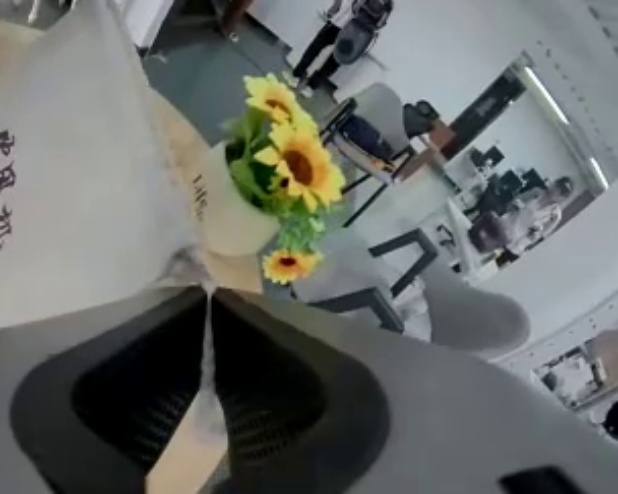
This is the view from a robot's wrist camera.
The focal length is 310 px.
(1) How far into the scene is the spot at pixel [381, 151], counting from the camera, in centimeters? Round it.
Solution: 177 cm
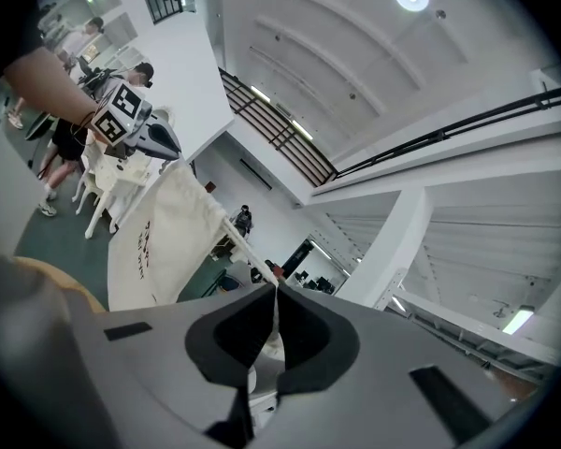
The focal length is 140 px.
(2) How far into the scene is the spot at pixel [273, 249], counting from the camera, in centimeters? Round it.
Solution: 435 cm
